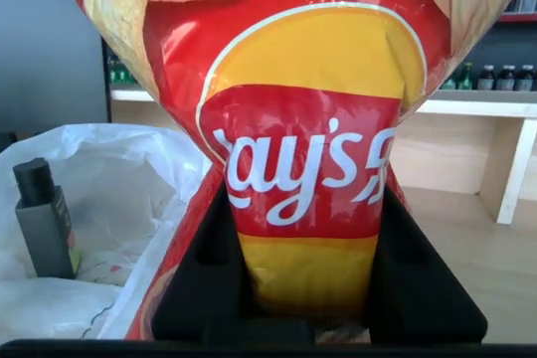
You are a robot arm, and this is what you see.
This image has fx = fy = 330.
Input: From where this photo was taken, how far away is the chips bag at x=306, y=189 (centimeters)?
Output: Around 6.8 cm.
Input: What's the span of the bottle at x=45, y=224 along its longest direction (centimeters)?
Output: Maybe 13.8 cm.
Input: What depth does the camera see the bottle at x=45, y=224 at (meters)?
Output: Its depth is about 0.362 m.
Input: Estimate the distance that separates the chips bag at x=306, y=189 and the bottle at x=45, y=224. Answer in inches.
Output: About 15.7 in.
